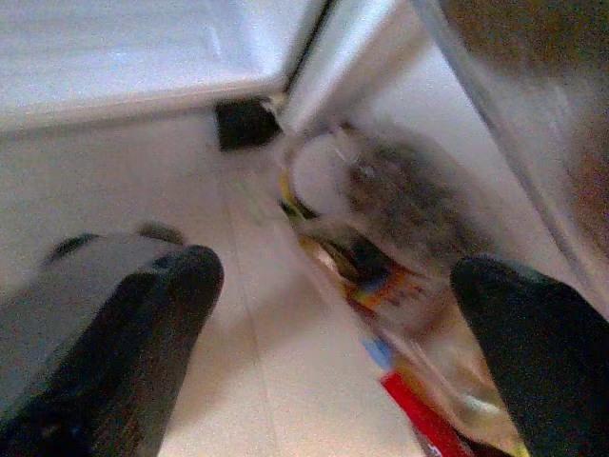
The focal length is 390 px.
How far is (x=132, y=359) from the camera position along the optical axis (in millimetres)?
61

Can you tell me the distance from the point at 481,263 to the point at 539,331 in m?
0.024

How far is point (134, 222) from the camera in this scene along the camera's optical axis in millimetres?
546

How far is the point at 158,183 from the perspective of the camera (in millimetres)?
556

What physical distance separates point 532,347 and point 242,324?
0.519 m

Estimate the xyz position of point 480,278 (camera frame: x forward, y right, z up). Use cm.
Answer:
(9.2, 4.2, -1.4)

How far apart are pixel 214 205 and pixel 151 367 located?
514 millimetres

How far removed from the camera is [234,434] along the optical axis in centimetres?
53.5

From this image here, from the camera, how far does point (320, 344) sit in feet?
1.857

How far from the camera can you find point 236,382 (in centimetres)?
54.5

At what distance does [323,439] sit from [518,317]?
55.8 centimetres

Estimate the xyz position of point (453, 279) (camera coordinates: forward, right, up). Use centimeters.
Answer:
(10.5, 4.1, -1.6)

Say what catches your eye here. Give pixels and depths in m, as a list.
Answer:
- pale floor (237, 381): 0.545 m

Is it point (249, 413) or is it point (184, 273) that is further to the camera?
point (249, 413)

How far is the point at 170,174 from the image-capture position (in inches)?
22.05

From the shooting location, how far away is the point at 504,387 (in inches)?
3.32

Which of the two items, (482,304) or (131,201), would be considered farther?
(131,201)

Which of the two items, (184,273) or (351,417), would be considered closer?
(184,273)
